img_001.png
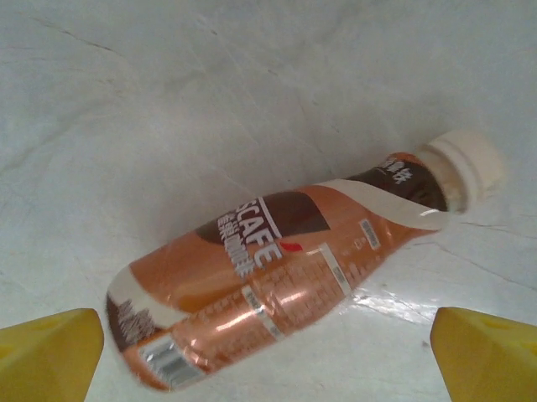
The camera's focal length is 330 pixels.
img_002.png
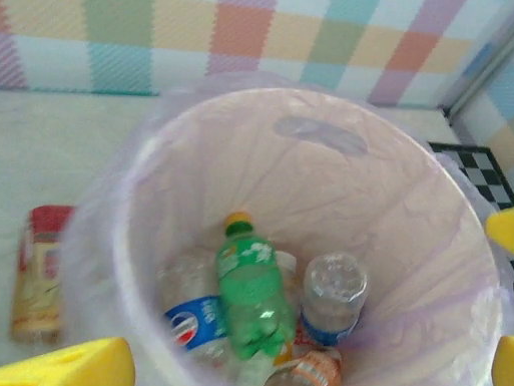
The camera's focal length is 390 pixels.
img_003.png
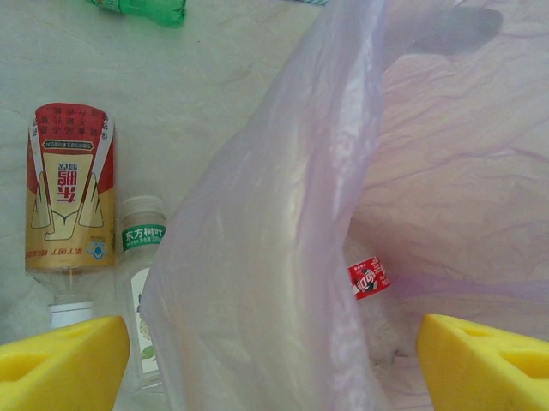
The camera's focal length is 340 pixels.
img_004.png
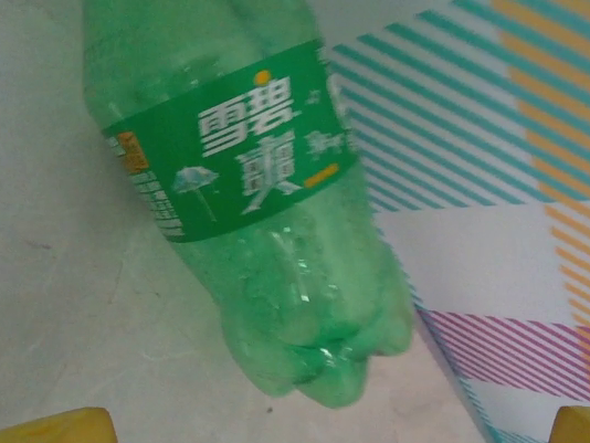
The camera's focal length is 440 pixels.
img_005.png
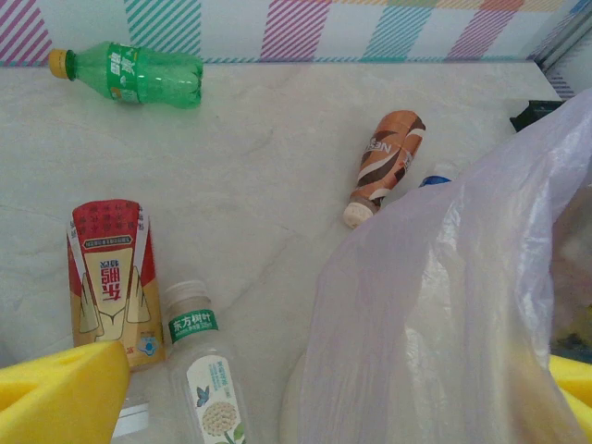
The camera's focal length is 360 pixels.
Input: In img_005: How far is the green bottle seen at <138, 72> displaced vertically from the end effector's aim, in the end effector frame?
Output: Offset is 5 cm up.
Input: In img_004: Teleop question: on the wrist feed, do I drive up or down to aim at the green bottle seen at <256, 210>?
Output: I'd say up.
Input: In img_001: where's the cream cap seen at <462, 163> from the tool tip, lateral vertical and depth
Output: Move 8 cm to the right, 3 cm up and 5 cm forward.
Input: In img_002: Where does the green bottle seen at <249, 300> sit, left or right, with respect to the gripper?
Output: Looks like left.
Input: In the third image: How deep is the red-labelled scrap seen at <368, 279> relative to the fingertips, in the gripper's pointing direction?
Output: 19 cm from the fingertips.
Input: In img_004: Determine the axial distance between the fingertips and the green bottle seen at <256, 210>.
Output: About 3 cm along the axis.
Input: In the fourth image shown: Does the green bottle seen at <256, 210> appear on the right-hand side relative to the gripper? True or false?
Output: false
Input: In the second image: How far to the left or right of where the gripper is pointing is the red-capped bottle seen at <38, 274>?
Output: That's 28 cm to the left.
